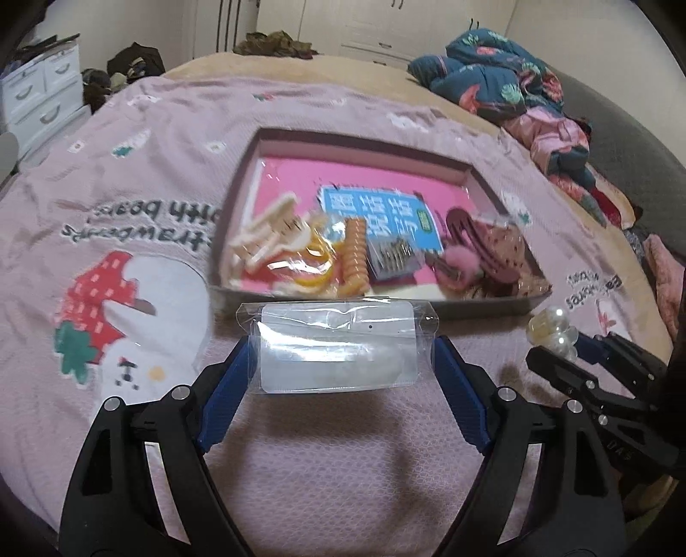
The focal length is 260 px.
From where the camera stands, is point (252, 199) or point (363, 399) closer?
point (363, 399)

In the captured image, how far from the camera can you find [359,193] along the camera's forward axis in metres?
0.281

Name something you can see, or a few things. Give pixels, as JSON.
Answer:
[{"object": "clear packet", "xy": [339, 347]}]

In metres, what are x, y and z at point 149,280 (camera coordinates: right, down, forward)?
(-0.151, 0.006, 0.166)

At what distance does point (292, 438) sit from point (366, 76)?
1.135 metres

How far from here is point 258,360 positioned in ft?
0.347

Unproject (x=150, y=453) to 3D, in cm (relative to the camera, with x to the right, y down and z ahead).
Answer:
(-11.2, 10.5, 9.5)

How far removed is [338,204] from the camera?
10.30 inches

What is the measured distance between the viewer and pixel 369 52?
1828 millimetres

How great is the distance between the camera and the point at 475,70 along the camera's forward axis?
800mm

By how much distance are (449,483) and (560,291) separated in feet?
0.936

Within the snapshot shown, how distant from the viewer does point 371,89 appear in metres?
0.682

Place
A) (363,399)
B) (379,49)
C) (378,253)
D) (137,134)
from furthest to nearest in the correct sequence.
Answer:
1. (379,49)
2. (137,134)
3. (378,253)
4. (363,399)

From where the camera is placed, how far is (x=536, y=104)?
0.699 meters

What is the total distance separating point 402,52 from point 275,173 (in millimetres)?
2616

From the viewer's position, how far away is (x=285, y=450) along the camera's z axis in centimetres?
12.3

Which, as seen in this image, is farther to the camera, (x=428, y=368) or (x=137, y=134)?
(x=137, y=134)

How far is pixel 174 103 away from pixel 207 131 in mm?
202
